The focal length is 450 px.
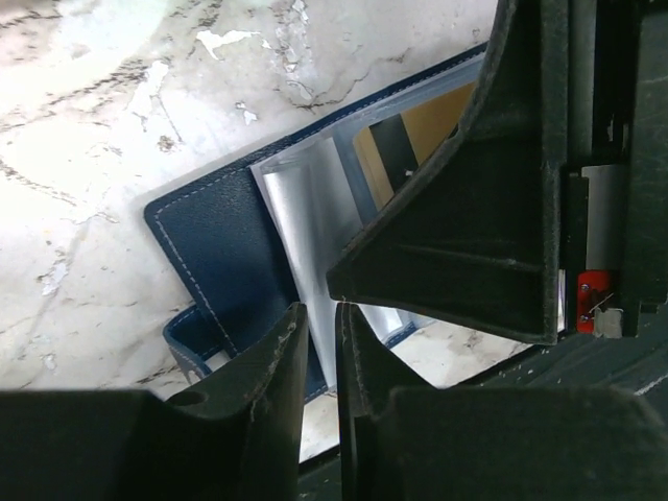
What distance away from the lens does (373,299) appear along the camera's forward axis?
0.526ft

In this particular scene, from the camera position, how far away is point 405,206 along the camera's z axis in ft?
0.45

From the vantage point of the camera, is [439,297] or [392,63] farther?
[392,63]

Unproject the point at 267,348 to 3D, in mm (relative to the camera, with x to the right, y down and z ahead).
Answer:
(-15, 22, 102)

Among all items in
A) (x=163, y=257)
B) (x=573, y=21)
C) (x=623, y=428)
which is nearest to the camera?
(x=623, y=428)

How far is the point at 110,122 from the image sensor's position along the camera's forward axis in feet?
0.49

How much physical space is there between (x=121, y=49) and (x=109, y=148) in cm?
3.2

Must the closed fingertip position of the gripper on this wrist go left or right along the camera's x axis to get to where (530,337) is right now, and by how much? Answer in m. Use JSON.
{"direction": "right", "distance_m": 0.059}

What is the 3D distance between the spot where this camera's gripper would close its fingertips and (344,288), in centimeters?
1.8

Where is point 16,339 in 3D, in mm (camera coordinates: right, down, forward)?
(-106, 30, 152)

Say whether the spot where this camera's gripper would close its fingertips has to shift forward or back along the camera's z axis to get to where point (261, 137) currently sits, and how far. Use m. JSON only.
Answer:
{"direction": "forward", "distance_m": 0.019}

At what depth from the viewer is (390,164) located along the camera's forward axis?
179 millimetres

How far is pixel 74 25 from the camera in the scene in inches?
5.56

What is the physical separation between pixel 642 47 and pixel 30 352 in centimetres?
19.1

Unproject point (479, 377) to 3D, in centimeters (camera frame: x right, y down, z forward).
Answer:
(7.6, 6.6, 23.2)

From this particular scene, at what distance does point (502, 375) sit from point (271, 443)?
0.647 ft

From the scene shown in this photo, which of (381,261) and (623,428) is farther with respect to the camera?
(381,261)

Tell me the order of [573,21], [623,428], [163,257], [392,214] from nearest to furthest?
[623,428] < [573,21] < [392,214] < [163,257]

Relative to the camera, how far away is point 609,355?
0.875 feet

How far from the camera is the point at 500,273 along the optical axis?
0.432 ft

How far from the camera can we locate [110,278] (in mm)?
159

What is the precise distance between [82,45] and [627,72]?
0.498 ft

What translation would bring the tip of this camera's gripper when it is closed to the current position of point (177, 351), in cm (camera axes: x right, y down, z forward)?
(-5.2, 1.5, 1.1)

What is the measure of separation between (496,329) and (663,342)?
0.741 ft

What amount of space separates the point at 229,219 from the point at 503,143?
9.7 cm

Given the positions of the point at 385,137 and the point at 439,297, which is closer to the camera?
the point at 439,297

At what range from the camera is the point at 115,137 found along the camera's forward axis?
0.15m
